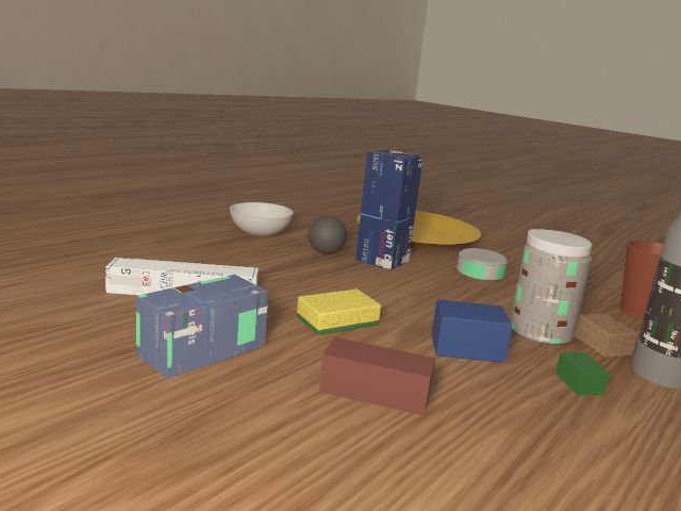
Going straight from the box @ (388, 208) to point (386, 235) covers 0.05 metres.
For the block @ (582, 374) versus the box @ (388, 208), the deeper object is the box.
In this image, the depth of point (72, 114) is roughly 2.50 metres.
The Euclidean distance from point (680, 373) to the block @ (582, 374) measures 0.14 metres.
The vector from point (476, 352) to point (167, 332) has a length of 0.37 metres.
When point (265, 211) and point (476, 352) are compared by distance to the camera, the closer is point (476, 352).
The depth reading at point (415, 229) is 1.31 metres.
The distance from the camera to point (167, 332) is 0.63 metres.
